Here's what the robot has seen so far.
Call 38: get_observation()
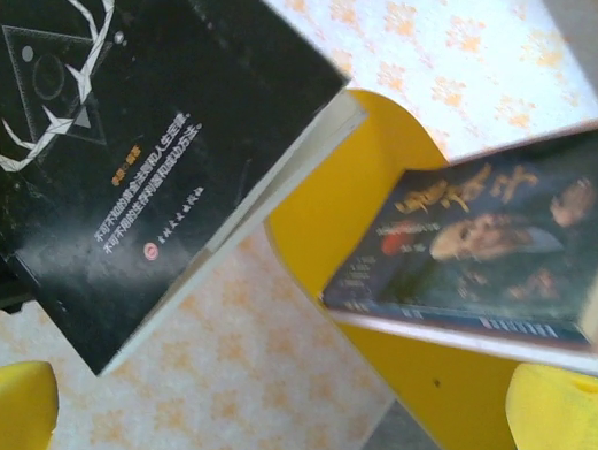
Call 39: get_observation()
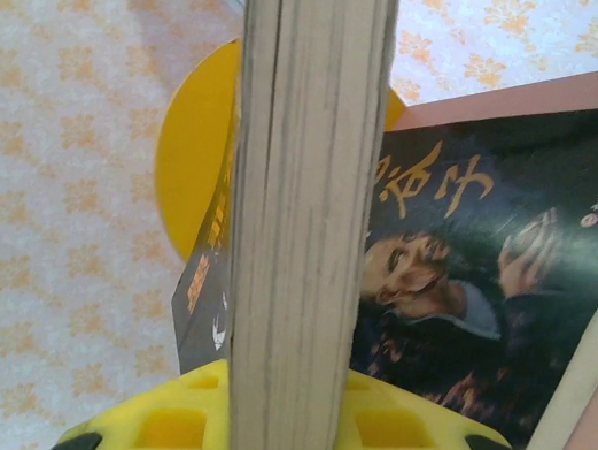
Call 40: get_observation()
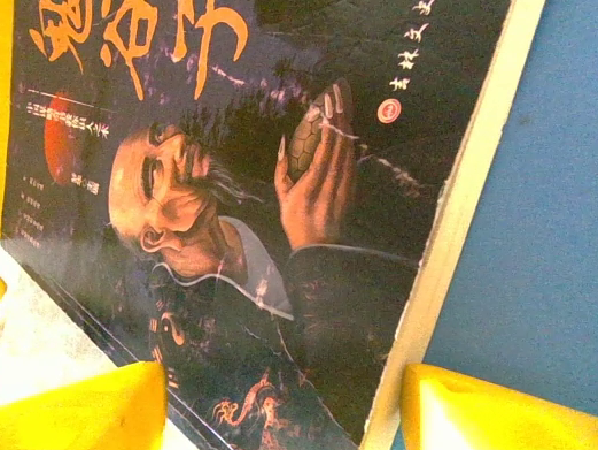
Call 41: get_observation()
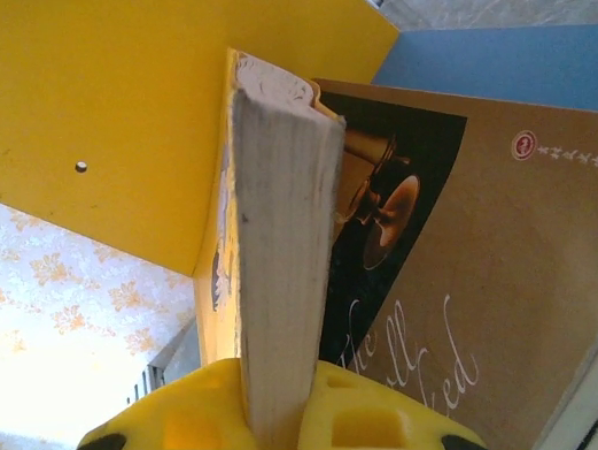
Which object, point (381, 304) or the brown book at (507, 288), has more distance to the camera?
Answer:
point (381, 304)
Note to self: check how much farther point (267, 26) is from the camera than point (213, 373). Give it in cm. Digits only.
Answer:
16.4
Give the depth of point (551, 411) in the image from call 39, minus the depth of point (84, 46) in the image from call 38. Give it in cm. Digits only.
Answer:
-2.7
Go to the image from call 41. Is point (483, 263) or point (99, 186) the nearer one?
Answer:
point (483, 263)
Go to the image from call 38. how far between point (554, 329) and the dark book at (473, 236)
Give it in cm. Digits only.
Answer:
9.3
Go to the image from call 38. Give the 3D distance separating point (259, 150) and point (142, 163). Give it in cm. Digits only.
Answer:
4.6
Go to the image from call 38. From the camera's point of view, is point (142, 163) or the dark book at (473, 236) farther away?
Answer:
dark book at (473, 236)
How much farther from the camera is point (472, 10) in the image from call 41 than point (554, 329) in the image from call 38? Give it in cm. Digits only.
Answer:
26.6
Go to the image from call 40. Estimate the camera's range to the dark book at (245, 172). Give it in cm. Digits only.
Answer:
11.4
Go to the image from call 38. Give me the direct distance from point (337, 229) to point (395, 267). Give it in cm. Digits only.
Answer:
7.4
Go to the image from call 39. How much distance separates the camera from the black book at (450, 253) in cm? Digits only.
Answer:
19.3
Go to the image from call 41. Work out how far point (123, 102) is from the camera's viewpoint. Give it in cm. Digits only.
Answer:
23.3
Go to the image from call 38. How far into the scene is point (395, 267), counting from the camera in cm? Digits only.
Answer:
32.1
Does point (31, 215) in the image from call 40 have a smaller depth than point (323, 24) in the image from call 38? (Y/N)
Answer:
Y
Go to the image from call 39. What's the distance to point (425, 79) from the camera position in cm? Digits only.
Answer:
63.0
